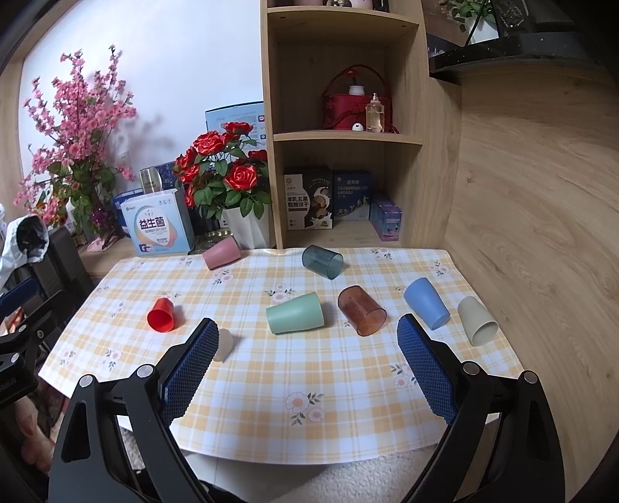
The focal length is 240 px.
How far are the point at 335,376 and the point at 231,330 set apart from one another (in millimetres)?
239

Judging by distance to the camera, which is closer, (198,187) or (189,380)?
(189,380)

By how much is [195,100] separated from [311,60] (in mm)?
497

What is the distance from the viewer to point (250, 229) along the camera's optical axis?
0.698 meters

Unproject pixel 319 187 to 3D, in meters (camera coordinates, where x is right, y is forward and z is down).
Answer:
(0.049, 0.834, -0.249)

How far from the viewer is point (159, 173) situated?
30.12 inches

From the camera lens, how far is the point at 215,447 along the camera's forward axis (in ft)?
0.853

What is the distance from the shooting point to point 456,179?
59.4 centimetres

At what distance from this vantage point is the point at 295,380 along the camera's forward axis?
0.376 m

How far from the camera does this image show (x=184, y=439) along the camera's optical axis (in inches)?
10.35

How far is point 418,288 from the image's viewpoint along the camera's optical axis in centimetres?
47.5

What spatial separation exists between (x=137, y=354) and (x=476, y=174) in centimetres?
94.2

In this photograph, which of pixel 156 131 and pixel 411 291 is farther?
pixel 156 131

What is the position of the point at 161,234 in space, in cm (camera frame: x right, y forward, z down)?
(-54.5, 78.3, -8.7)

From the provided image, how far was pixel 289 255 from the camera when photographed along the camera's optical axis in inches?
27.91

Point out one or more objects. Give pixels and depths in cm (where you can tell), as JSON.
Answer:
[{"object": "white cup", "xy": [223, 344]}, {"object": "green cup", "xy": [295, 312], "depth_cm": 44.6}]

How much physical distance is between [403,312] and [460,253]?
30.0cm

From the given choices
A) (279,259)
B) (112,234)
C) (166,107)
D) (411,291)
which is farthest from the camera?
(112,234)
